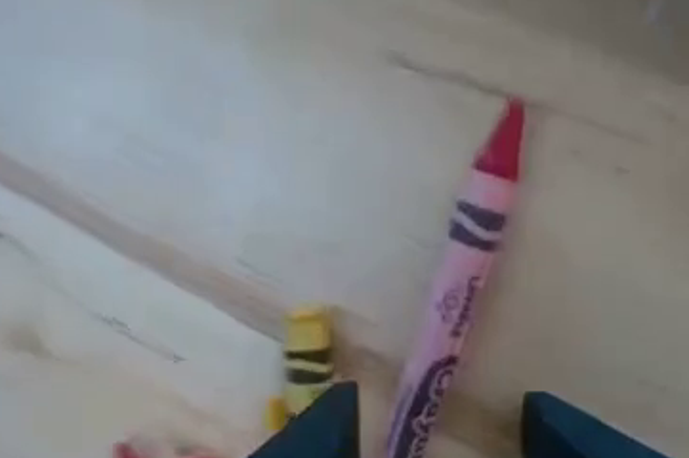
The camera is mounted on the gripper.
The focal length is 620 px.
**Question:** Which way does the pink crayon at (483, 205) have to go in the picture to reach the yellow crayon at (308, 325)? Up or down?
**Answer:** down

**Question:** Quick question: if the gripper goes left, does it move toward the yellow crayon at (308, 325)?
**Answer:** yes

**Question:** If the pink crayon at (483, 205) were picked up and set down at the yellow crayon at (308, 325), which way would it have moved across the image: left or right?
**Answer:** left

